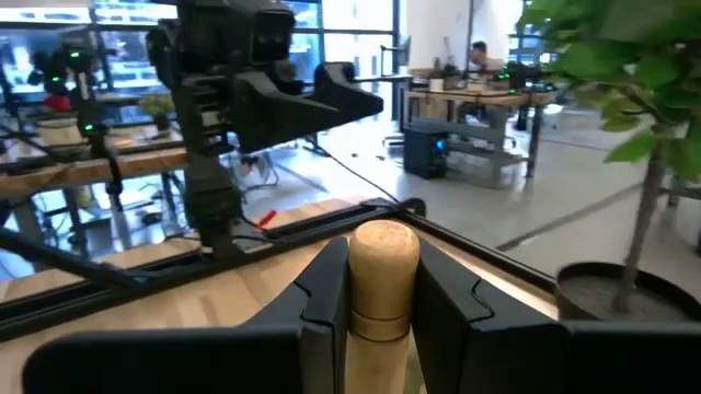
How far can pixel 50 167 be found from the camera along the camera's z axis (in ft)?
4.196

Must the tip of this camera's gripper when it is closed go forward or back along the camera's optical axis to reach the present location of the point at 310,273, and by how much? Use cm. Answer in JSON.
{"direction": "back", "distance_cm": 2.9}

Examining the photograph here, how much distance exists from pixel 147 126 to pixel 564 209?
309.7cm

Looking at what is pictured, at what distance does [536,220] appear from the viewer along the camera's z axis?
2.681 metres

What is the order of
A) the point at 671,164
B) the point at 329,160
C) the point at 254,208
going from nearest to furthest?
the point at 671,164
the point at 254,208
the point at 329,160

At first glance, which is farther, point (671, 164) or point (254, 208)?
point (254, 208)

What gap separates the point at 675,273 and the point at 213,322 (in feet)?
8.430

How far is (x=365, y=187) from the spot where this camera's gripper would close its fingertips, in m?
3.286

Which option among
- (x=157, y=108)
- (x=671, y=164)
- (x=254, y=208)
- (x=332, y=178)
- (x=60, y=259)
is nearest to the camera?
(x=671, y=164)

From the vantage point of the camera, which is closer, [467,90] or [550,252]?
[550,252]

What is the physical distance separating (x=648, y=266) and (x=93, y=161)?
2.892m

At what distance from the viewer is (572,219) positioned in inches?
105.94

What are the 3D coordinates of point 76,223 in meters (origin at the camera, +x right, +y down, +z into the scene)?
(-1.855, 0.195, 2.406)

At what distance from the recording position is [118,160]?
1.362 meters

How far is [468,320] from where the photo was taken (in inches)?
2.45

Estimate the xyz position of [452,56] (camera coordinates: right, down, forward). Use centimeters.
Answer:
(132.1, -175.9, 450.4)

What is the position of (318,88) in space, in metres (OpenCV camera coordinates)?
(-0.027, -0.097, 0.322)

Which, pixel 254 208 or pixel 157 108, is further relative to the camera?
pixel 254 208

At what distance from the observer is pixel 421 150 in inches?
142.56

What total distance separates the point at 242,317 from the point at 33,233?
127.7 cm

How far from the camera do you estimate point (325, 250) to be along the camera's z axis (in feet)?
0.310

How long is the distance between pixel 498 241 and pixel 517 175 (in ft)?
5.135

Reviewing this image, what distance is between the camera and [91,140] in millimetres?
1423

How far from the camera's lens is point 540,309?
47.5 cm

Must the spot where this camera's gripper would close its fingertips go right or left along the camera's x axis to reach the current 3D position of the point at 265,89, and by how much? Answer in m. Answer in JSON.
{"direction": "left", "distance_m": 0.070}

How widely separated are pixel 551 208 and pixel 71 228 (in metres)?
3.553

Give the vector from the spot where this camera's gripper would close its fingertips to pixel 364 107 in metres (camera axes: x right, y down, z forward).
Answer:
(0.003, -0.092, 0.191)
